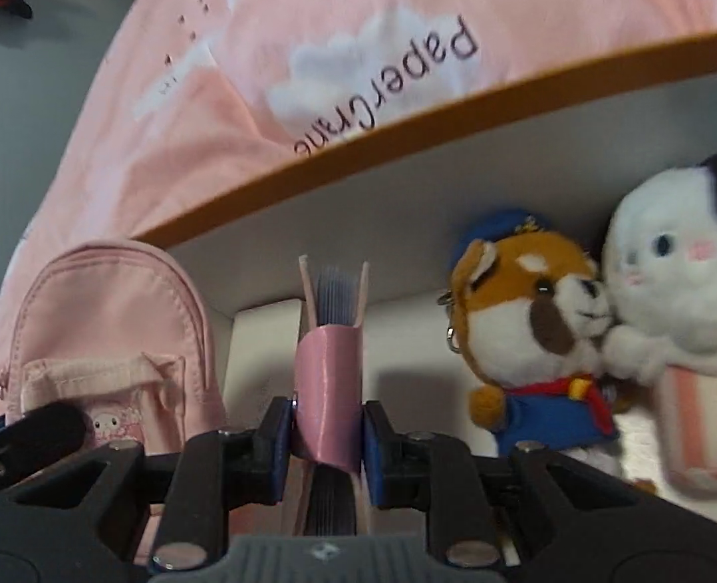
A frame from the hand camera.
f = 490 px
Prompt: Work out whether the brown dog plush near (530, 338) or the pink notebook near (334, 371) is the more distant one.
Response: the brown dog plush

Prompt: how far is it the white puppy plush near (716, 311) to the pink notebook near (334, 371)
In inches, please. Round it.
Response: 5 in

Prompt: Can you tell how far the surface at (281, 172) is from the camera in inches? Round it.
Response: 7 in

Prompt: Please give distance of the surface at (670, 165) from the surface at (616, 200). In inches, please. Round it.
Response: 1 in

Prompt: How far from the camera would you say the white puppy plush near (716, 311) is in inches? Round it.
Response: 5 in

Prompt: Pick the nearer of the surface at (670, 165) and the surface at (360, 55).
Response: the surface at (670, 165)

